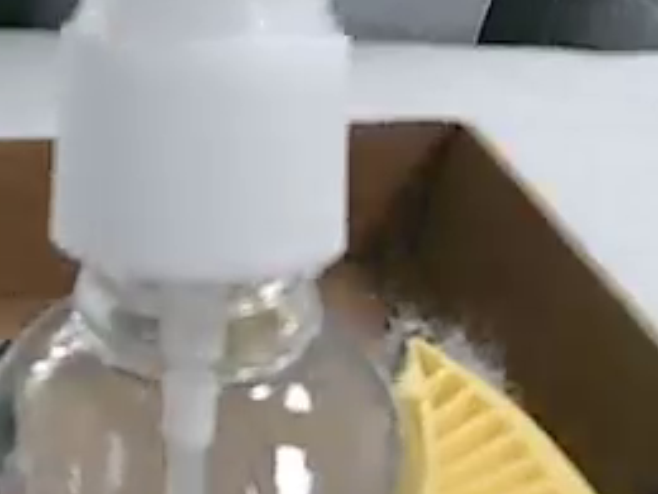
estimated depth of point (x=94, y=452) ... 91 mm.
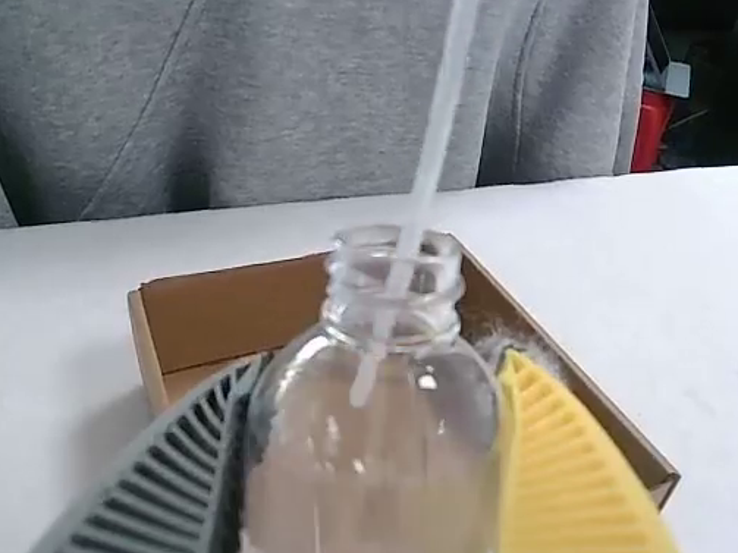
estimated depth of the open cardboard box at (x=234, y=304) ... 321 mm.
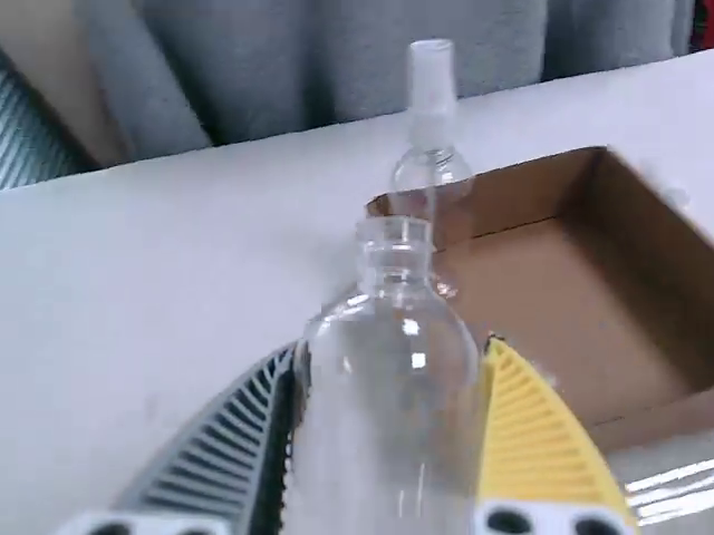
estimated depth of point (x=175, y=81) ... 457 mm.
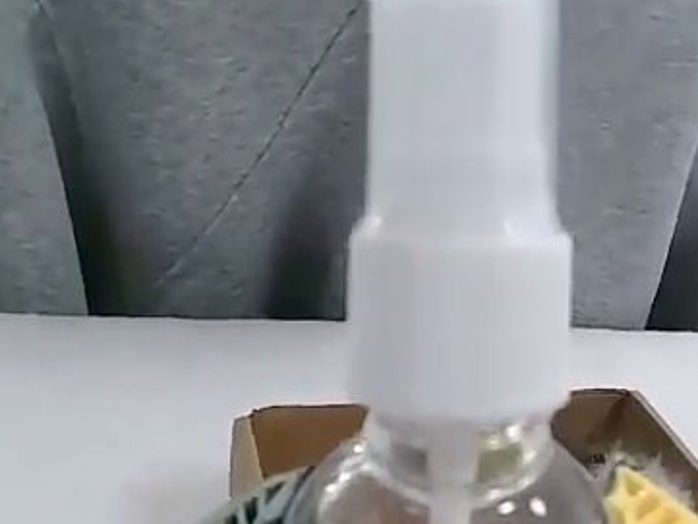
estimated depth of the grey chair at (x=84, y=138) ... 454 mm.
